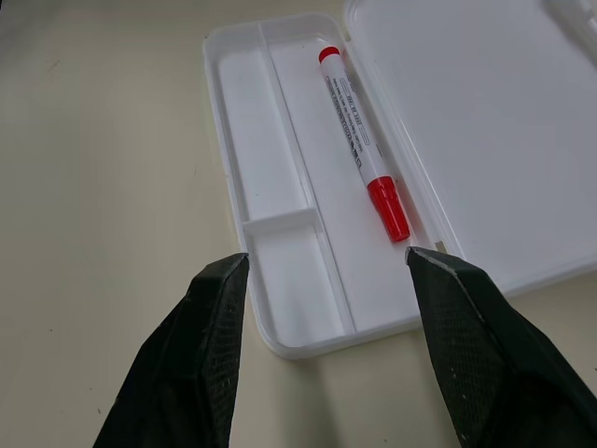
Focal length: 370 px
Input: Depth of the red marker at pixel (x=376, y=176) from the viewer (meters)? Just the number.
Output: 0.184
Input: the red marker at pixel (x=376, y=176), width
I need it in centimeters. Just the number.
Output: 1.3
